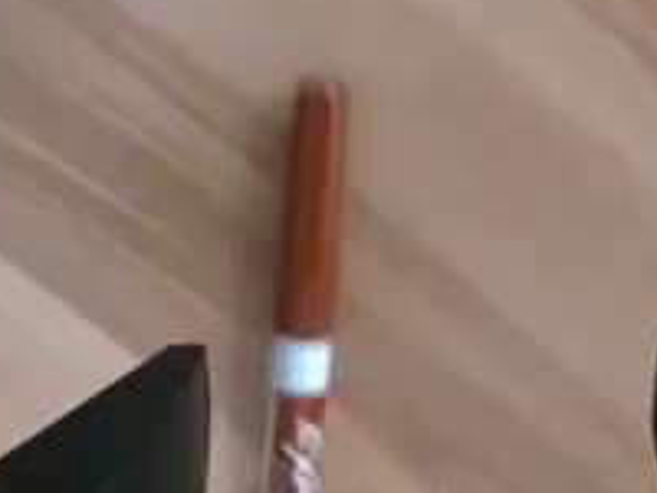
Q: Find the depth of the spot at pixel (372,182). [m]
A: 0.199
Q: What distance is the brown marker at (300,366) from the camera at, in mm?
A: 203
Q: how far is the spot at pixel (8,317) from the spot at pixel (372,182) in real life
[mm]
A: 76
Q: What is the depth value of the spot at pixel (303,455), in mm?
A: 209
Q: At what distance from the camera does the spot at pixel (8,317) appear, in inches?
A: 8.2
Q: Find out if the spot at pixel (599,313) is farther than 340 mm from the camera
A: No.
